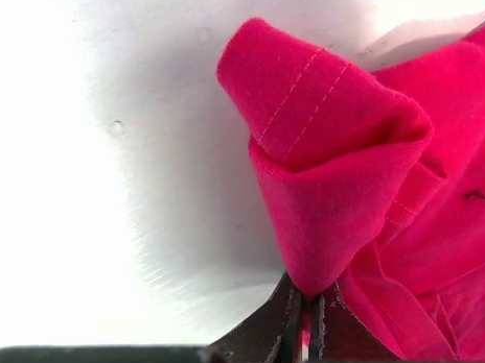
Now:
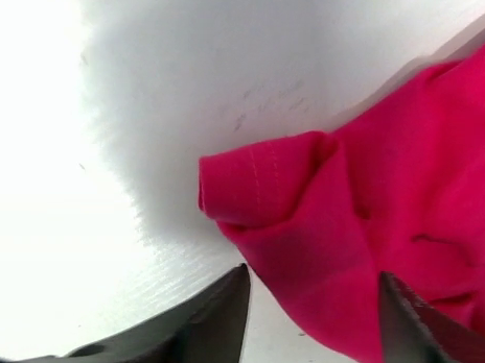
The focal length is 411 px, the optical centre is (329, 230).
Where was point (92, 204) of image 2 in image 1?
[127, 178]
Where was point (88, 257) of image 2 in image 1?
[113, 241]
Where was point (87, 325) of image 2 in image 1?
[100, 323]
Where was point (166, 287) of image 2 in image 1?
[198, 279]
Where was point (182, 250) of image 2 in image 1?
[222, 237]
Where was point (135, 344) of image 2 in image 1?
on the gripper
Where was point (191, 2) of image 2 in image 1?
out of view
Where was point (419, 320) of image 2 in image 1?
on the gripper
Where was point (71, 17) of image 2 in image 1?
out of view
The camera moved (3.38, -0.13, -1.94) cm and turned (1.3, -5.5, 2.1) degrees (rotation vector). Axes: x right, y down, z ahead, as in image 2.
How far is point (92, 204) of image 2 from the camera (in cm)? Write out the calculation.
Match in image 1: (127, 178)
Lens distortion: small
Corrected for the turn = (127, 178) rotated by (-1.3, 5.5, -2.1) degrees = (173, 196)
Disparity in x = 173 - 92 = 81 px
Pixels from centre = 173 - 329 = -156 px
Depth = (focal length · move right - pixels from centre · move ahead) / disparity = (411 · 3.38 - (-156) · (-1.94)) / 81 = (1389.18 - 302.64) / 81 = 1086.54 / 81 = 13.4 cm
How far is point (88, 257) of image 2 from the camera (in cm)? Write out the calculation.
Match in image 1: (113, 241)
Lens distortion: small
Corrected for the turn = (113, 241) rotated by (-1.3, 5.5, -2.1) degrees = (162, 257)
Disparity in x = 162 - 88 = 74 px
Pixels from centre = 162 - 329 = -167 px
Depth = (focal length · move right - pixels from centre · move ahead) / disparity = (411 · 3.38 - (-167) · (-1.94)) / 74 = (1389.18 - 323.98) / 74 = 1065.2 / 74 = 14.4 cm
